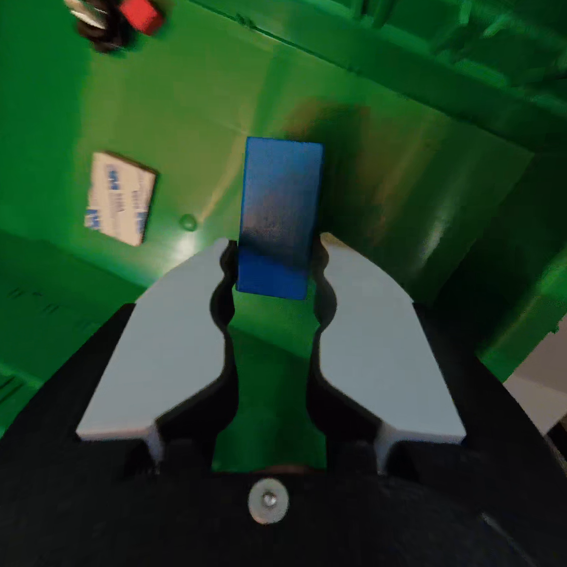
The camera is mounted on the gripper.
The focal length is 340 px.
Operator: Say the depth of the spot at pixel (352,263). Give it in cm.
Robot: 11.0cm
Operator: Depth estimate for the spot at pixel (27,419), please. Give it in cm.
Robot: 6.5cm
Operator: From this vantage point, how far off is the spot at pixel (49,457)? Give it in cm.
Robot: 6.0cm
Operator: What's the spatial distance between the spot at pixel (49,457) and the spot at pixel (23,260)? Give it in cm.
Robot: 19.2cm
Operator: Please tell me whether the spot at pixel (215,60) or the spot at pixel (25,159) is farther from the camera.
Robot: the spot at pixel (25,159)
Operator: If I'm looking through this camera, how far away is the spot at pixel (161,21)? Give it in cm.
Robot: 13.8cm
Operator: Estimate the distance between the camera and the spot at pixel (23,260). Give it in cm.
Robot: 20.4cm
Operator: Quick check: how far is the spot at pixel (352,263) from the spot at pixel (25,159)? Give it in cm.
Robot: 18.5cm
